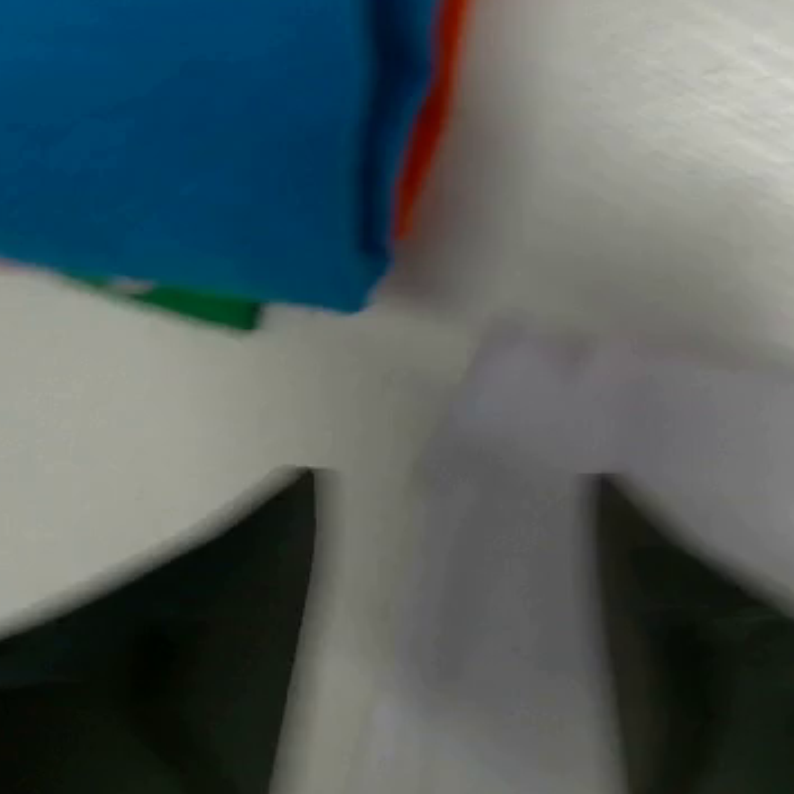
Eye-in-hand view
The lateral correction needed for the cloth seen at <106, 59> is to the left.
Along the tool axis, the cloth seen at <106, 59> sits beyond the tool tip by 2.2 centimeters.
